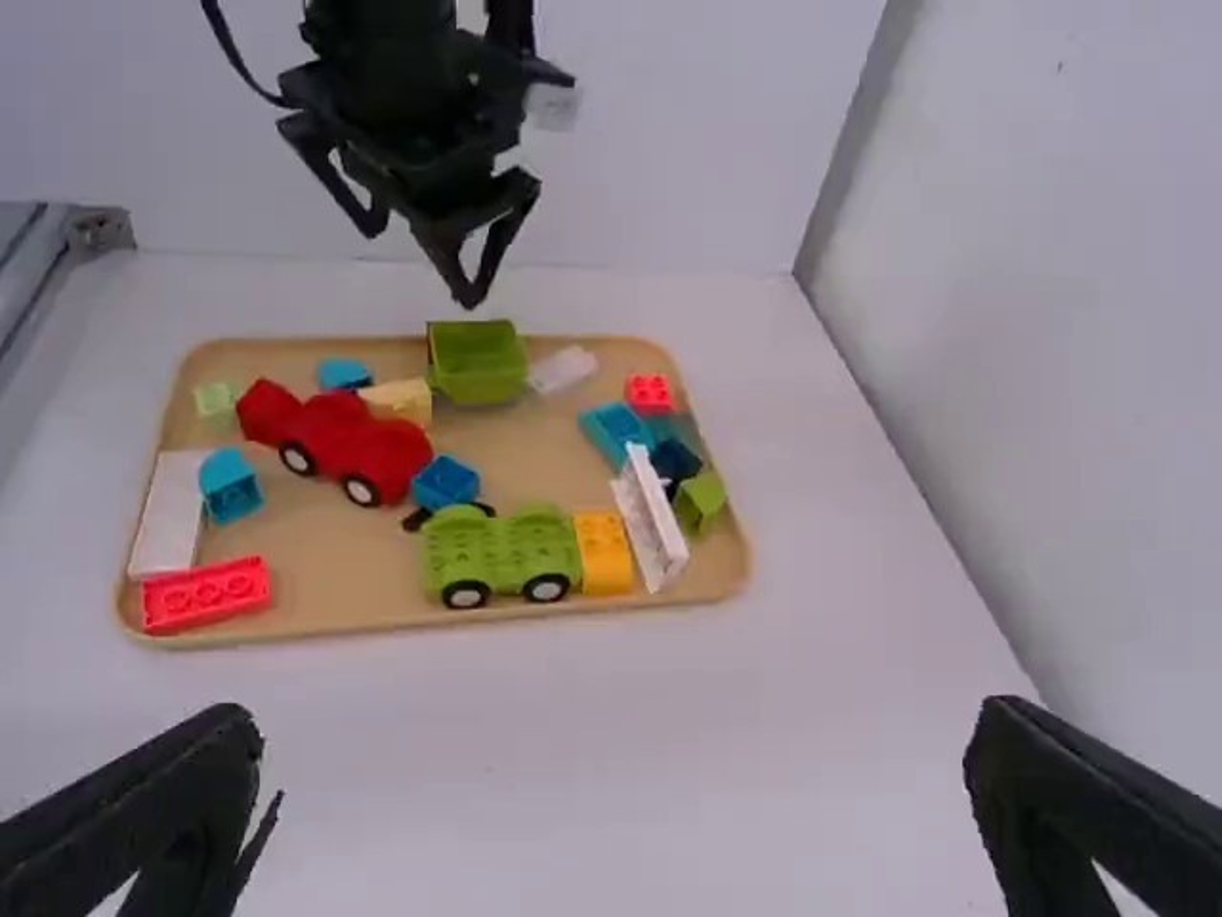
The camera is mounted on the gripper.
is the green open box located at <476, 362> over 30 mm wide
yes
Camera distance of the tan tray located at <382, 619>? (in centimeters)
43.2
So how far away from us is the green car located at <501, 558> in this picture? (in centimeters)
45.2
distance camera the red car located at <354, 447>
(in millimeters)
483
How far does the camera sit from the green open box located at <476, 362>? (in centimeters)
55.5
